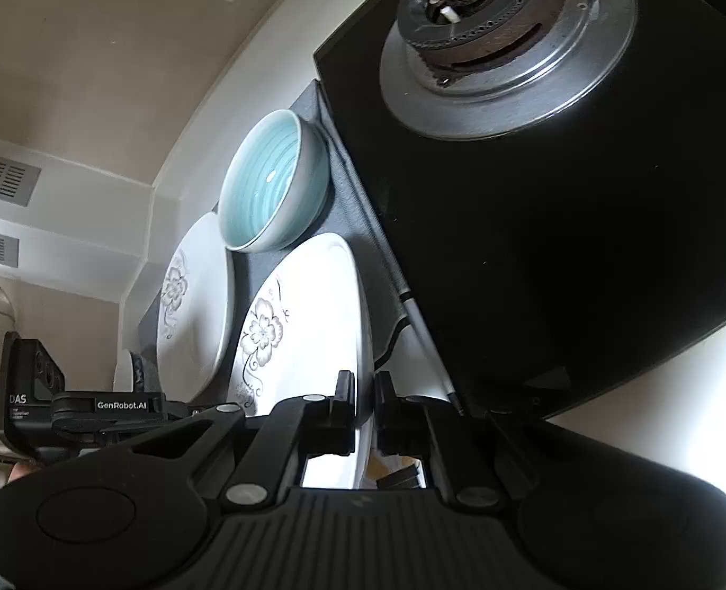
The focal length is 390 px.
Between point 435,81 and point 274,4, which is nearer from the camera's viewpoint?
point 435,81

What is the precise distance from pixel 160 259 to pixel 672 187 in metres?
0.610

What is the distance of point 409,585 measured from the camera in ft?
0.128

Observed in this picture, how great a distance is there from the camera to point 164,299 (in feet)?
1.576

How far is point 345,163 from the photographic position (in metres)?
0.289

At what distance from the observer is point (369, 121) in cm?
28.8

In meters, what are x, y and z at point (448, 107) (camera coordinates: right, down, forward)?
(0.055, -0.120, 0.231)

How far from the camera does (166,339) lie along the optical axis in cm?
46.2

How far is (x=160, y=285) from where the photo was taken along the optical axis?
0.573m

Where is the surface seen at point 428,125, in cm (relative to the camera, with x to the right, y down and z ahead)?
(4.3, -11.1, 24.1)

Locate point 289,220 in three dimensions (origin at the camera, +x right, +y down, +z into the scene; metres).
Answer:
(-0.053, -0.053, 0.279)

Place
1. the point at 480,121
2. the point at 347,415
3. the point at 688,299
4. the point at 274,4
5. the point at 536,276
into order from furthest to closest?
1. the point at 274,4
2. the point at 480,121
3. the point at 536,276
4. the point at 688,299
5. the point at 347,415

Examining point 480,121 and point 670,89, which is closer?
point 670,89

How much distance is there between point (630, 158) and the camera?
0.151m

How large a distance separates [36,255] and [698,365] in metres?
0.719

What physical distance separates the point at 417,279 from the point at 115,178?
57.2cm

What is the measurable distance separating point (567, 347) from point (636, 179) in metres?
0.087

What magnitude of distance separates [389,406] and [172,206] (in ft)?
2.041

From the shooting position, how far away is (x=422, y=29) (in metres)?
0.211

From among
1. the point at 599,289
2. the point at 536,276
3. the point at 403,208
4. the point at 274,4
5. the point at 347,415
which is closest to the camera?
the point at 347,415

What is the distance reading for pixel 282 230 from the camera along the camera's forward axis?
28.2 centimetres

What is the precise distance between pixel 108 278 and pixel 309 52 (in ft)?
1.513
